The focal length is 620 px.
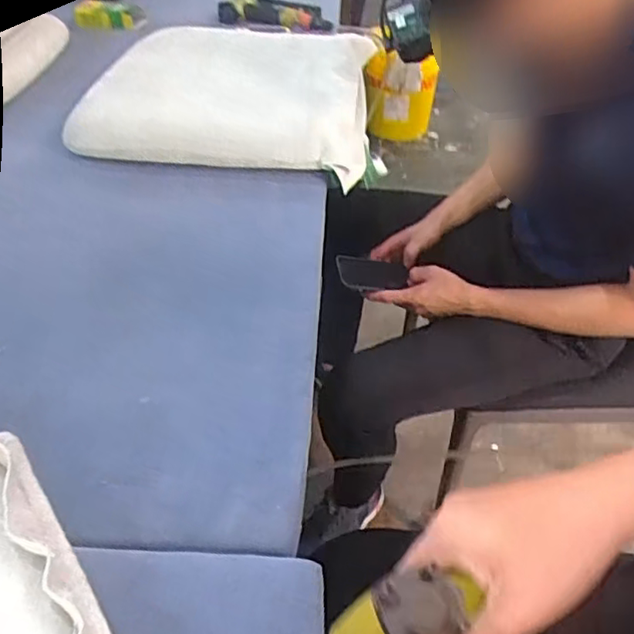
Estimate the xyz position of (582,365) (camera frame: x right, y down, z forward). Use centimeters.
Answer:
(43.3, 7.9, 100.7)

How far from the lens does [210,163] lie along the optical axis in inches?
35.28

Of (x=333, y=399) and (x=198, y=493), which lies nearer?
(x=198, y=493)

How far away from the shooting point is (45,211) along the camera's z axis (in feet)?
2.75

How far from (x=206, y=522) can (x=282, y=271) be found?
0.33 metres

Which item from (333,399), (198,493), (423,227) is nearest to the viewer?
(198,493)

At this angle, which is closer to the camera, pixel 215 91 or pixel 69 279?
pixel 69 279

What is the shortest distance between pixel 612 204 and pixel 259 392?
57.1 centimetres

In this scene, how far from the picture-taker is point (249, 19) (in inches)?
59.64

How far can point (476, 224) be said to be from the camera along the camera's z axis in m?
1.16

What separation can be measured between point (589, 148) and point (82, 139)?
71.4cm

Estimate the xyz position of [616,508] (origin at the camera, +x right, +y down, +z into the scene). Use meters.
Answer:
(0.163, 0.104, 0.336)

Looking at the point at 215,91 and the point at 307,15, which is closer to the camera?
the point at 215,91

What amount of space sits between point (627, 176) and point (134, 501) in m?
0.72

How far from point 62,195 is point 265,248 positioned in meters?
0.32

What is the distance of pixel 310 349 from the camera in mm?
641

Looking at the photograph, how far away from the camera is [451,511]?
0.38m

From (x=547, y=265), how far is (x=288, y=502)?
0.66 meters

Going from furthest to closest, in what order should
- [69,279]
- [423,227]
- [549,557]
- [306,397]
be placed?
[423,227]
[69,279]
[306,397]
[549,557]

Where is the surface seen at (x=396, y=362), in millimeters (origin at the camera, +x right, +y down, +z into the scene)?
(124, 71, 965)

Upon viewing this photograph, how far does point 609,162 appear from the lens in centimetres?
80.8

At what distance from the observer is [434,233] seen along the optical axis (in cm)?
115.7

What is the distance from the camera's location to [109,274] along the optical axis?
2.357ft
